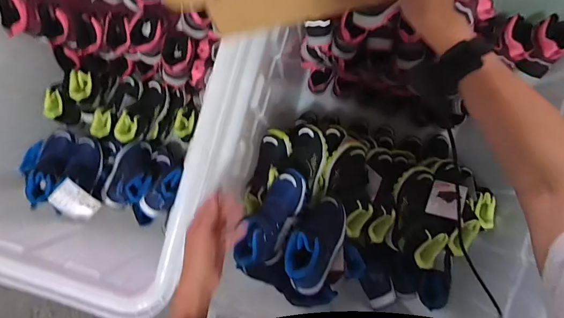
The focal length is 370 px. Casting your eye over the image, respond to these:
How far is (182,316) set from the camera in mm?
447

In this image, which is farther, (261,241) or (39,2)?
(39,2)

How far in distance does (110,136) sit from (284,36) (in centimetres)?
64.4

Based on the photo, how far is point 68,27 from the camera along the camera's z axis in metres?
0.961

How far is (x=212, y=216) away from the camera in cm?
51.1

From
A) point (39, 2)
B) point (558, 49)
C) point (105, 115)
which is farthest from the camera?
point (105, 115)

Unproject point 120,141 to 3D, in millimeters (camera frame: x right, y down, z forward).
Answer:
(-486, -54, 1117)

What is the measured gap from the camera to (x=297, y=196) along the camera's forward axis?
2.641 feet

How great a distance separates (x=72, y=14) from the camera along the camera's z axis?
938 millimetres

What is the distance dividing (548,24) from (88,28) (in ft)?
3.640

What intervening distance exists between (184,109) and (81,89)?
0.305m

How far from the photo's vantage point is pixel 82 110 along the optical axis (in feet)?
3.797

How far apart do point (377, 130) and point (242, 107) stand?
2.313 ft

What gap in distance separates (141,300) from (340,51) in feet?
2.487

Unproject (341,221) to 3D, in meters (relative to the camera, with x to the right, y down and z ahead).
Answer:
(0.130, 0.135, 0.809)

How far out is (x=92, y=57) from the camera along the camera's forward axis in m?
1.103

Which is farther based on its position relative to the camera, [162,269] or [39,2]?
[39,2]

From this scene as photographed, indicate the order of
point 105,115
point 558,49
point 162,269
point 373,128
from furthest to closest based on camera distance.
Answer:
point 373,128 > point 105,115 > point 558,49 > point 162,269

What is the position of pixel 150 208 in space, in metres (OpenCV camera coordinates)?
(-0.378, 0.142, 1.062)

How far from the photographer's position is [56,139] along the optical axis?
41.80 inches

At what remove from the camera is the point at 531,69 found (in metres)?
0.860

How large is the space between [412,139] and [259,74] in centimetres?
74.1

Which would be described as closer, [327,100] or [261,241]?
[261,241]
